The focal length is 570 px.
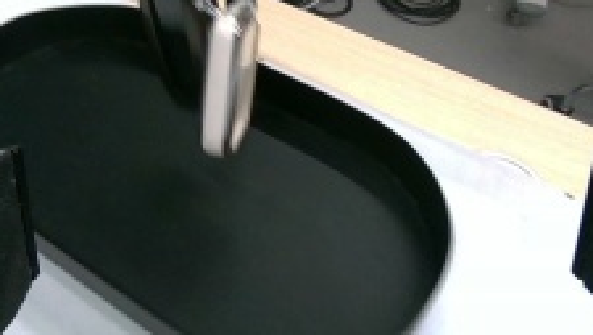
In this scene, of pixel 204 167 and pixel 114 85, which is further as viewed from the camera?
pixel 114 85

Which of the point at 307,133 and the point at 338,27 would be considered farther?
the point at 338,27

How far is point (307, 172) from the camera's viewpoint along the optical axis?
319 mm

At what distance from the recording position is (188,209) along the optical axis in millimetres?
299

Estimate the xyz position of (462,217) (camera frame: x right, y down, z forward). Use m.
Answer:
(0.087, 0.026, 0.313)

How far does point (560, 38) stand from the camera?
1429mm

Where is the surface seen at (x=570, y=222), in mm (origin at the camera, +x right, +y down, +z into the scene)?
(143, 29, 317)

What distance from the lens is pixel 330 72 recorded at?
0.40 metres

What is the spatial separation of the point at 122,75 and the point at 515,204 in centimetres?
24.3

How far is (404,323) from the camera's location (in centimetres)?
27.1

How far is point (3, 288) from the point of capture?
79 mm

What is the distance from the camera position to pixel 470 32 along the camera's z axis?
1.42m

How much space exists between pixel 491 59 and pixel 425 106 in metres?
1.06

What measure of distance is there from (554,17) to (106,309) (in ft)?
4.89

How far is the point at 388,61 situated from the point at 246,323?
0.742ft

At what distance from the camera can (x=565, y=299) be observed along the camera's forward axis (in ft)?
0.95

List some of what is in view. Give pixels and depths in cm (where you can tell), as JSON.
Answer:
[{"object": "black fob", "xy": [169, 6]}, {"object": "silver tag", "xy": [230, 80], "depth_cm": 20.8}]

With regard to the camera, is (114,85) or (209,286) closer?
(209,286)
